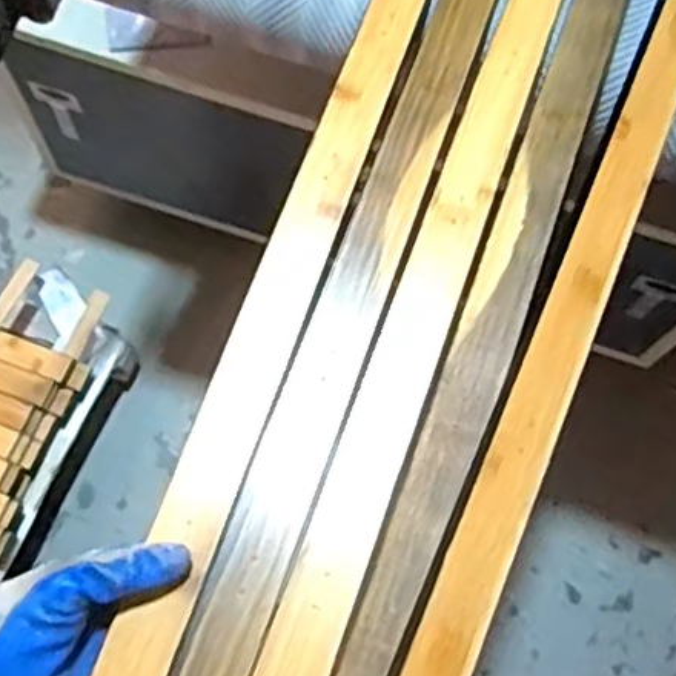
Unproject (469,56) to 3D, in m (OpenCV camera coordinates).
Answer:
(0.096, -0.207, 0.634)

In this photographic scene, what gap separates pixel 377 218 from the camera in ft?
1.900

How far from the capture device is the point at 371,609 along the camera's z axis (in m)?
0.503

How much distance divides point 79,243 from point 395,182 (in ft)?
3.653

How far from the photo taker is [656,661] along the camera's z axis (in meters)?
1.405

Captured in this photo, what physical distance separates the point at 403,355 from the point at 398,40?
0.245 meters

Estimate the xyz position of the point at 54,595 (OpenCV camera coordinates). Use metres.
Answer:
(-0.147, 0.133, 0.467)

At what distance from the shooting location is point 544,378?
53.2cm

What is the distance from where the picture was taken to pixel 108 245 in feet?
5.198

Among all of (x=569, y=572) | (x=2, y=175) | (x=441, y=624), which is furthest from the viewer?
(x=2, y=175)

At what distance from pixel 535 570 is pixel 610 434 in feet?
0.870

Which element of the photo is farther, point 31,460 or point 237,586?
point 31,460

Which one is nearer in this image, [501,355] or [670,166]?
[501,355]

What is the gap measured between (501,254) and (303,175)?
14.4 cm

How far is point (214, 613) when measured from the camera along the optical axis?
19.35 inches

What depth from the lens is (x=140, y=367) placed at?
4.924ft

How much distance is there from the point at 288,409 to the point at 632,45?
0.392 m

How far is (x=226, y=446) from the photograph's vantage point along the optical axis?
531 millimetres

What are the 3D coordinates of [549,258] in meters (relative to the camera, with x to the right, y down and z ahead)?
(0.137, -0.052, 0.569)

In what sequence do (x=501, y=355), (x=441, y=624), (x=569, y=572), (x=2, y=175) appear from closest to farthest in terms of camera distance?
1. (x=441, y=624)
2. (x=501, y=355)
3. (x=569, y=572)
4. (x=2, y=175)

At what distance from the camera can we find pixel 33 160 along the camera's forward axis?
1627 mm

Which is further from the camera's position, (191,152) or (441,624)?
(191,152)

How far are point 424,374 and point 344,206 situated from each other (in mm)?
127
